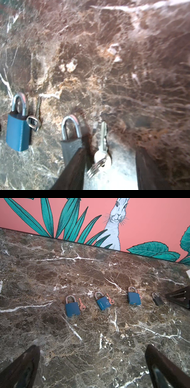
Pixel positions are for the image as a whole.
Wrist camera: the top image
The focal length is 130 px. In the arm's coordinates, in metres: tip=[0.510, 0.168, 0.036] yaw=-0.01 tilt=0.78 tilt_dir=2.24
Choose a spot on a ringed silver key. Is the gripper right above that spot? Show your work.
Ringed silver key: at (102, 146)
Spot straight below the gripper: (117, 147)
Gap right in the image ≈ -0.014 m
Gap up in the image ≈ -0.001 m
Image right, in the arm's axes = (cos(yaw), sin(yaw)) = (cos(-0.01), sin(-0.01)) = (1.000, -0.010)
Image up, in the arm's axes = (-sin(yaw), cos(yaw)) = (0.010, 1.000)
Move = gap right * image right + gap up * image up = -0.014 * (1.000, -0.010) + (-0.001) * (0.010, 1.000) = (-0.014, -0.001) m
New position = tip + move = (0.510, 0.168) + (-0.014, -0.001) = (0.496, 0.167) m
Length of the move = sqrt((-0.014)^2 + (-0.001)^2) = 0.014 m
Lined up (within 0.02 m)? 0.014 < 0.02, so yes
